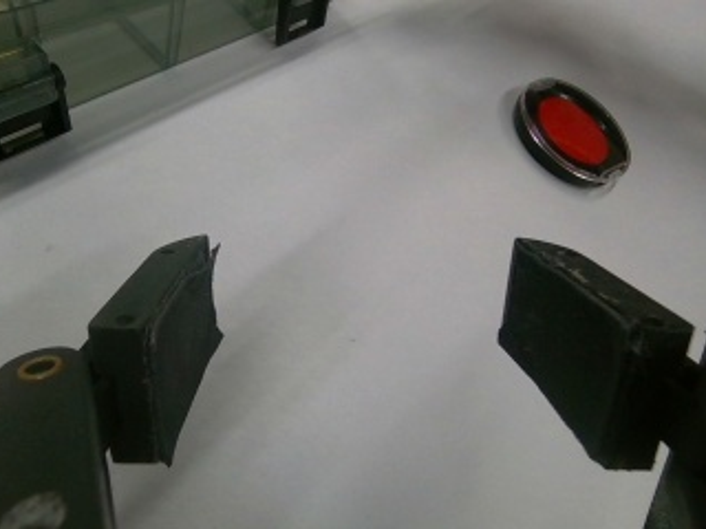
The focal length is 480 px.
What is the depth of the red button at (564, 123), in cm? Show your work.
Actual size: about 4.1 cm
Edge pixels: (542, 101), (603, 162)
Size in pixels = sqrt((603 - 542)^2 + (162 - 101)^2) = 86 px
Depth = focal length * actual size / size in pixels = 480 * 4.1 / 86 = 22.9 cm
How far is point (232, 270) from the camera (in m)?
0.149
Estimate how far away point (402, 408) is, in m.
0.147
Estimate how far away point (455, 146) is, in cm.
20.9
